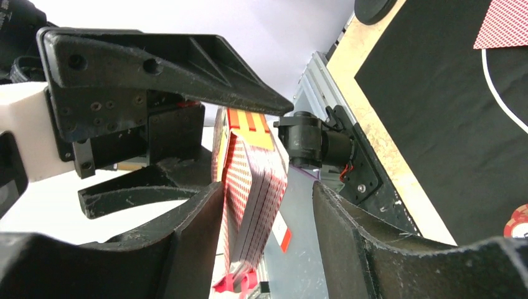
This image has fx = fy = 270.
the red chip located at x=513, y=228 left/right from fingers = right 9.1 inches
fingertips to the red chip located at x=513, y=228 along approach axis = 1.5 inches
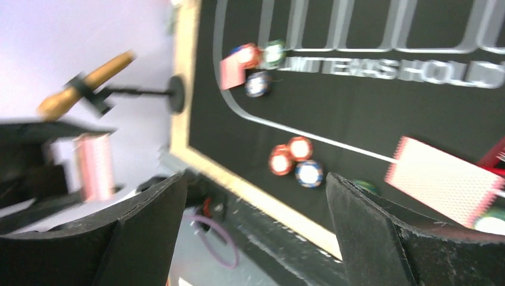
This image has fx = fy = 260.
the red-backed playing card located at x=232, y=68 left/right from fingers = left 1.8 inches
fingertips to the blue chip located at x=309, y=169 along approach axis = 6.2 inches
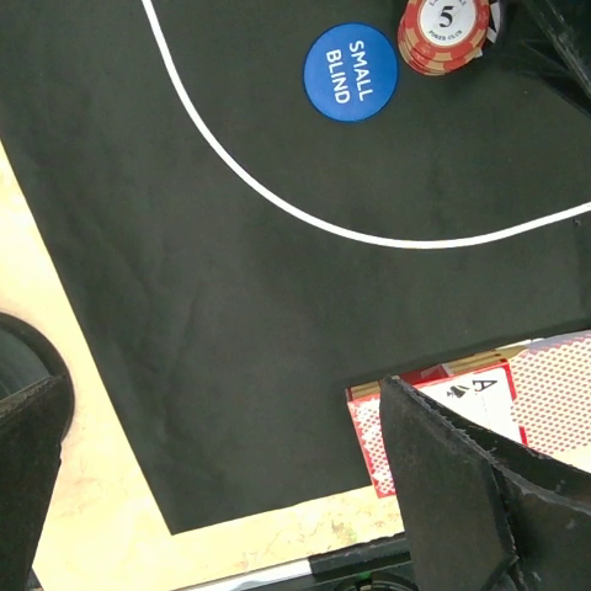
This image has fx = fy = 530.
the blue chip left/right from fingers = right 2.4 inches
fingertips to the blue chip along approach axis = 7.5 inches
